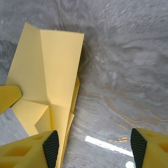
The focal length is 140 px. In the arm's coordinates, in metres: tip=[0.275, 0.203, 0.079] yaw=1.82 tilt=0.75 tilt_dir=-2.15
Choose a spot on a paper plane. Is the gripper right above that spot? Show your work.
Paper plane: pixel (47, 66)
Spot straight below the gripper: (125, 120)
Error right in the picture ≈ -0.085 m
Error up in the picture ≈ 0.065 m
Picture right, in the arm's axes = (cos(yaw), sin(yaw)) = (cos(1.82), sin(1.82)) = (-0.247, 0.969)
Picture up, in the arm's axes = (-sin(yaw), cos(yaw)) = (-0.969, -0.247)
Move = error right × picture right + error up × picture up = -0.085 × (-0.247, 0.969) + 0.065 × (-0.969, -0.247) = (-0.042, -0.098) m
Target = tip + move = (0.275, 0.203) + (-0.042, -0.098) = (0.233, 0.105) m
Distance to move = √((-0.042)² + (-0.098)²) = 0.107 m
Lined up (within 0.02 m)? 0.107 ≥ 0.02, so no
